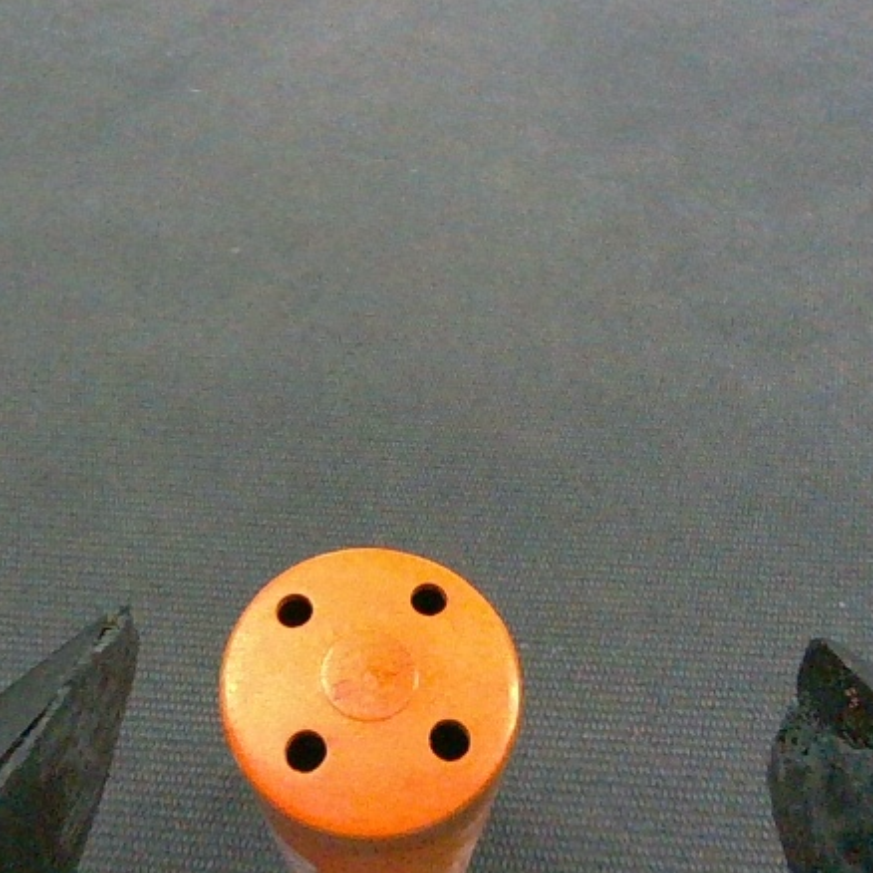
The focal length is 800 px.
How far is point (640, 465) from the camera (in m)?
0.25
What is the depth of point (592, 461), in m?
0.25
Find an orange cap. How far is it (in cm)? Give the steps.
Position in the image: (369, 670)
Edges: (255, 789), (517, 663)
Span in pixels = √((517 - 255)² + (789 - 663)²) = 291 px
Physical span ≈ 4.2 cm
Distance from the camera = focal length · physical span / span in pixels = 800 · 4.2 / 291 = 11.5 cm
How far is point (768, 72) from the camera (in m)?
0.44
